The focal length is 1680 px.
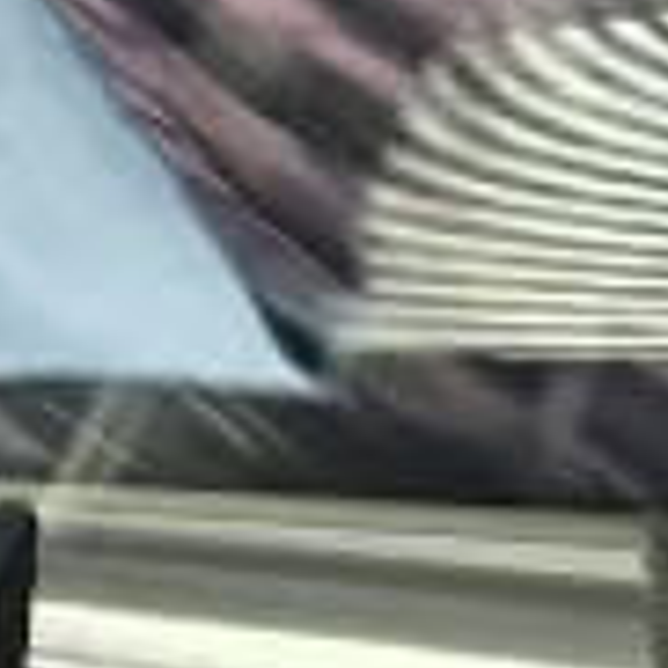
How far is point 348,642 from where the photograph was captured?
359 mm

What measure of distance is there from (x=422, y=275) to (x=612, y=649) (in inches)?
4.27

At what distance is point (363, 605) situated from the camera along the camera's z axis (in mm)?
340

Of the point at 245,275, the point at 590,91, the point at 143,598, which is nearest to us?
the point at 590,91

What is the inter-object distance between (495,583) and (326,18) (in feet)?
0.461

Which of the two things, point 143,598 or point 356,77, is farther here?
point 143,598

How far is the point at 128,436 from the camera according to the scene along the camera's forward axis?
319mm

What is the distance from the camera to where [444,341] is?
9.82 inches

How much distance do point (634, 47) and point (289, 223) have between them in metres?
0.069

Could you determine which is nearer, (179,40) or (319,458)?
(179,40)

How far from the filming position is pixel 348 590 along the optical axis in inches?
13.29

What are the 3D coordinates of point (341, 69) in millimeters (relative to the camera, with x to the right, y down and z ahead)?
(1, -33, 208)

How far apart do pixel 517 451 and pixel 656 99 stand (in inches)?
3.50

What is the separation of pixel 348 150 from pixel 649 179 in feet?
0.134

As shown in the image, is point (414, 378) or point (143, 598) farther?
point (143, 598)

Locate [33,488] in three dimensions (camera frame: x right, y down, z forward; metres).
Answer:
(-0.064, 0.033, 0.357)

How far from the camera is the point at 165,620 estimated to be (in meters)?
0.392

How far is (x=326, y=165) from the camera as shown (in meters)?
0.226

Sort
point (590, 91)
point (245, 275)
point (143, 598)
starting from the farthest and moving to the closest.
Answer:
point (143, 598) > point (245, 275) > point (590, 91)

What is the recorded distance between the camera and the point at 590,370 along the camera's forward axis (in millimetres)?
241

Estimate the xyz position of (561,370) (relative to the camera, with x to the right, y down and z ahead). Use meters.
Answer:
(0.033, 0.005, 0.244)

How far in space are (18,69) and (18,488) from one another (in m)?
0.145

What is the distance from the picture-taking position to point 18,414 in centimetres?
33.0
